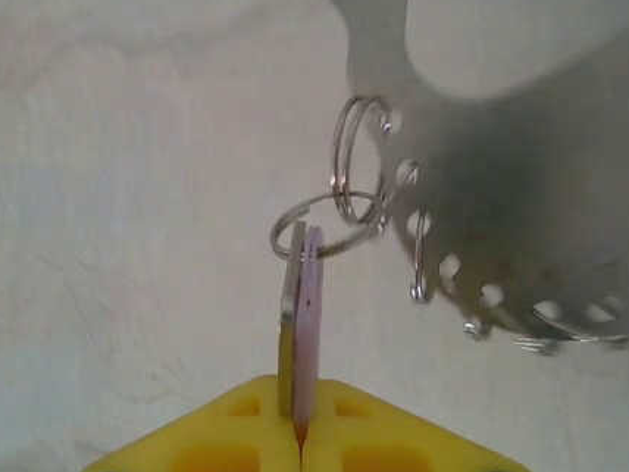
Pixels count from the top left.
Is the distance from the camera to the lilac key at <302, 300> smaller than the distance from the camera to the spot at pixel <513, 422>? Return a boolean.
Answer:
True
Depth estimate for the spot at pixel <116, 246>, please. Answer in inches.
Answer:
Around 10.1 in.
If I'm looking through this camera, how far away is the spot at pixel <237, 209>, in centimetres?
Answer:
Around 20.7 cm.
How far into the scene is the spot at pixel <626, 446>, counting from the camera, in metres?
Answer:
Around 0.129 m.
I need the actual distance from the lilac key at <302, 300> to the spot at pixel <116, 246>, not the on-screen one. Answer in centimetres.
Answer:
Around 19.7 cm.
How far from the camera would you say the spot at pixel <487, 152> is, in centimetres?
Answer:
Around 14.9 cm.
